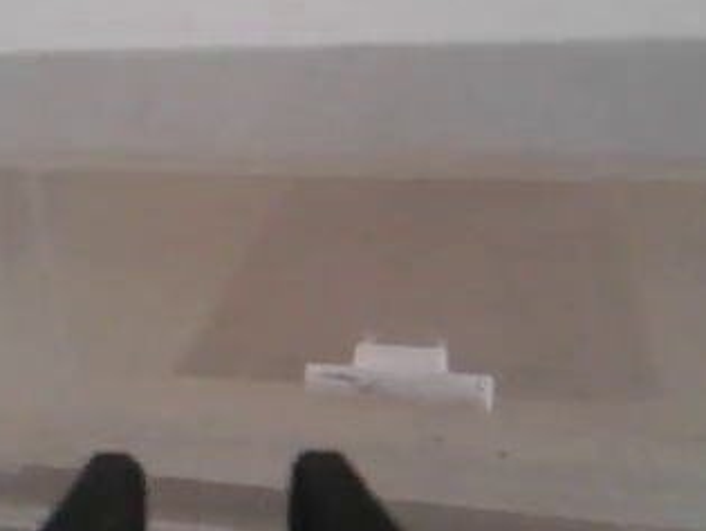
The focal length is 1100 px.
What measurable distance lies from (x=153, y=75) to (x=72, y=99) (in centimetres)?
1.5

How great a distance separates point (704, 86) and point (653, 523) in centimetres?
8.1

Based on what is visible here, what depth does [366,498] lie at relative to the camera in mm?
106

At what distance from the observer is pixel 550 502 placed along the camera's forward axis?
0.20 metres

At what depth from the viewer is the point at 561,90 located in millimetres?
165

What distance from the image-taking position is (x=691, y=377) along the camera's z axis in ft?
0.65

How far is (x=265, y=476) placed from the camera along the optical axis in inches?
8.21

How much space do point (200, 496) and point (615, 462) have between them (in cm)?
7.6

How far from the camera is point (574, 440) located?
204 millimetres

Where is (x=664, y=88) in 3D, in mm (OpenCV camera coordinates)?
(44, -25, 162)

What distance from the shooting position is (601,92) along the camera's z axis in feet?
0.54

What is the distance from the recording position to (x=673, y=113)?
0.16 metres

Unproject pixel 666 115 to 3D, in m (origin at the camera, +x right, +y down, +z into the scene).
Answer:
(0.044, -0.021, 0.163)

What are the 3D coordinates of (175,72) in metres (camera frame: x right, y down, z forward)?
(-0.028, -0.031, 0.173)

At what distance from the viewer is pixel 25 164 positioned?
0.18m
